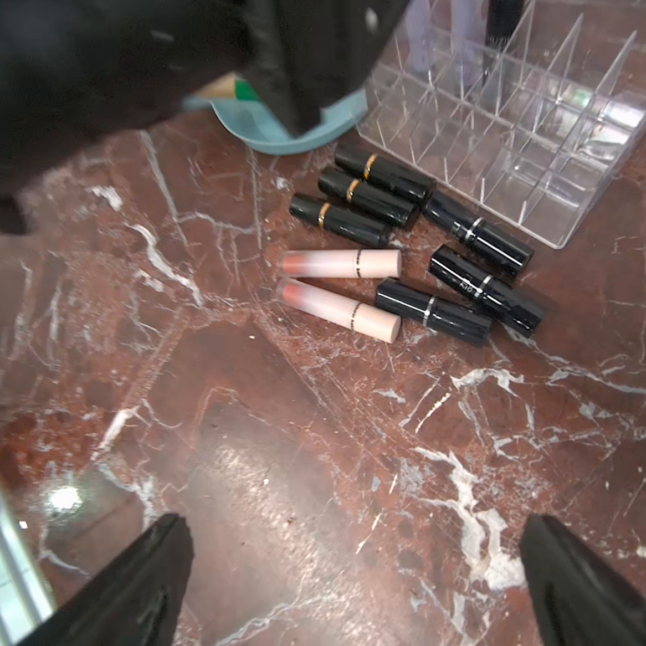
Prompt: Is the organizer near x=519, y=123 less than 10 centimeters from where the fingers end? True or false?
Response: false

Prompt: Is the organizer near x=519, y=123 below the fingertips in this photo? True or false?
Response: false

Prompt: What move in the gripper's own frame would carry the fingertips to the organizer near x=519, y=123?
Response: 11.5 centimeters to the right / 8.4 centimeters up / 23.4 centimeters forward

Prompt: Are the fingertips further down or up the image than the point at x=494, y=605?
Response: up

